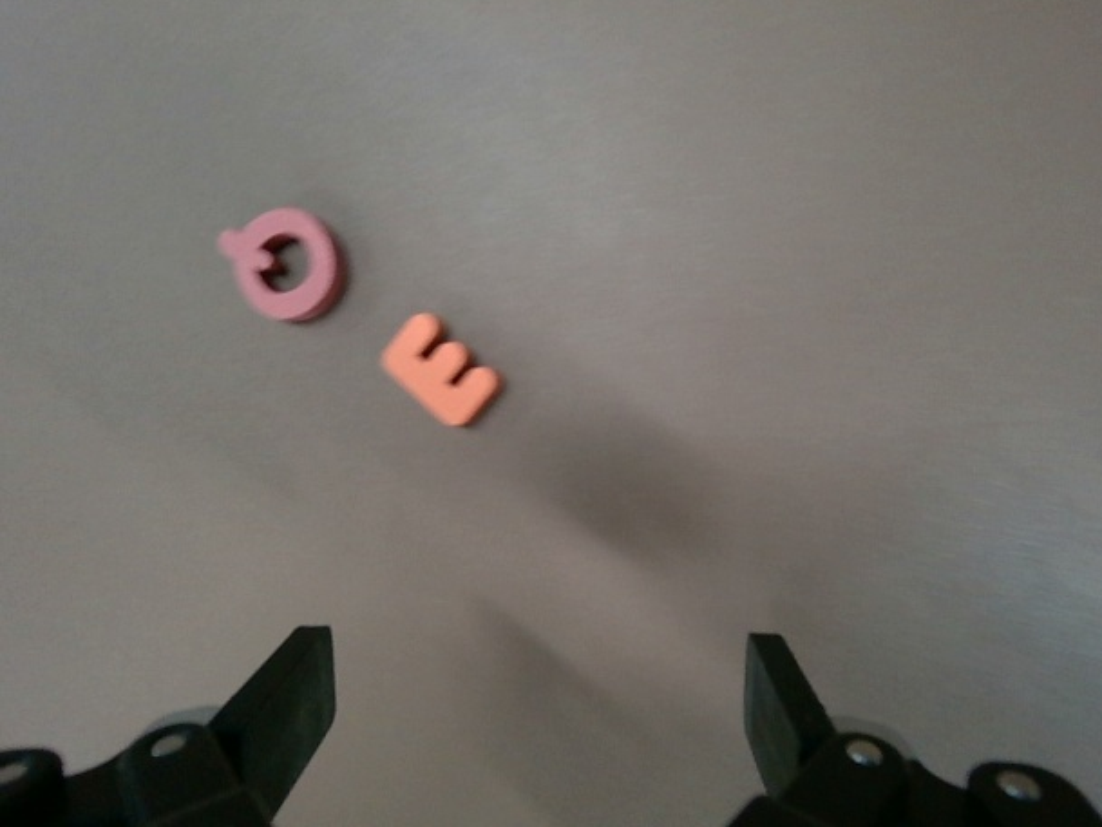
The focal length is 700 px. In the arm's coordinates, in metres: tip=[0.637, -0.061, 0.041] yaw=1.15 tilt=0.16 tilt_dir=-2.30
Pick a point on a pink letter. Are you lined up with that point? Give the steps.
Pink letter: pixel (250, 247)
Where the gripper would land: (575, 601)
Offset right in the picture ≈ -0.097 m
Offset up in the picture ≈ 0.109 m
Picture right, in the arm's axes = (cos(yaw), sin(yaw)) = (cos(1.15), sin(1.15)) = (0.408, 0.913)
Picture up, in the arm's axes = (-sin(yaw), cos(yaw)) = (-0.913, 0.408)
Move = offset right × picture right + offset up × picture up = -0.097 × (0.408, 0.913) + 0.109 × (-0.913, 0.408) = (-0.139, -0.044) m
Target = tip + move = (0.637, -0.061) + (-0.139, -0.044) = (0.498, -0.105) m
Length of the move = √((-0.139)² + (-0.044)²) = 0.146 m
Lined up (within 0.02 m)? 0.146 ≥ 0.02, so no
